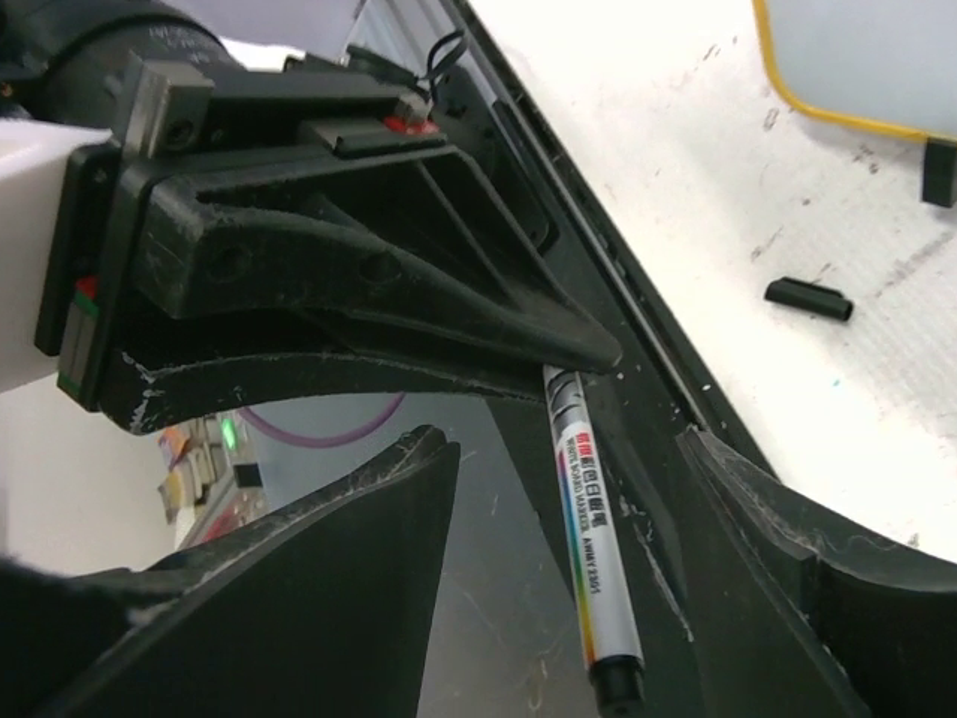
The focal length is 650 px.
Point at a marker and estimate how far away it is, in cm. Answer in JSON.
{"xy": [603, 599], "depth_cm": 12.5}
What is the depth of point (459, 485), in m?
0.49
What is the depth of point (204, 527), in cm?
81.4
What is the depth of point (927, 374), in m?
0.28
